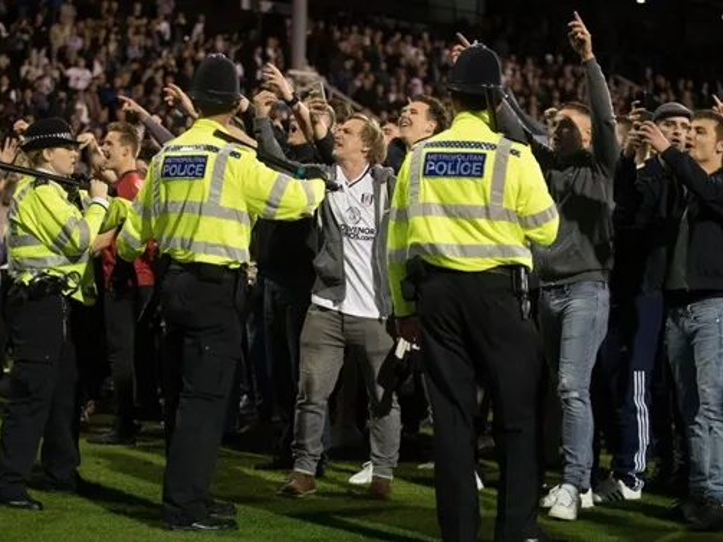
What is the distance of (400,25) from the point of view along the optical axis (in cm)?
3385

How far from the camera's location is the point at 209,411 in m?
7.92

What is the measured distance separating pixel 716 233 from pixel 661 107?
4.66 ft

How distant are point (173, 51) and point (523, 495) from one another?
19236mm

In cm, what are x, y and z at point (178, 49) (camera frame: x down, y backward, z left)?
(-362, -2551, 299)

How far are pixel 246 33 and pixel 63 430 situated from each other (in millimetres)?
20510

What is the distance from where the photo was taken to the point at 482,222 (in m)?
7.08

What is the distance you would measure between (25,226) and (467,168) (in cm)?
281

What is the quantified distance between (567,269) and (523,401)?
149cm

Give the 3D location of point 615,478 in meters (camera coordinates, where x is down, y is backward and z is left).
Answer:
(1.21, -9.15, -1.49)

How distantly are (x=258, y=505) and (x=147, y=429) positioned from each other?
3336mm

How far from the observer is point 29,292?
855 cm

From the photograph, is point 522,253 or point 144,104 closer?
point 522,253

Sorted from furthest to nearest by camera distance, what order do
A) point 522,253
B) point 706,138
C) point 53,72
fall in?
point 53,72 > point 706,138 > point 522,253

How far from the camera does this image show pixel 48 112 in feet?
71.3

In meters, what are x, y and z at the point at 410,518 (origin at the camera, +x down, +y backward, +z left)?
(1.34, -8.46, -0.26)

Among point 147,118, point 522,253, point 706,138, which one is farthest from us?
point 147,118

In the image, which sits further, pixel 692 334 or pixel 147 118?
pixel 147 118

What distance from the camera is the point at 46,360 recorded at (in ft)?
28.1

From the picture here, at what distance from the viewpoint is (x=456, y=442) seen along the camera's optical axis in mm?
7106

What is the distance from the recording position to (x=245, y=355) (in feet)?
41.2

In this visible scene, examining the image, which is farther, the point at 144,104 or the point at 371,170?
the point at 144,104

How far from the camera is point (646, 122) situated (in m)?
8.07
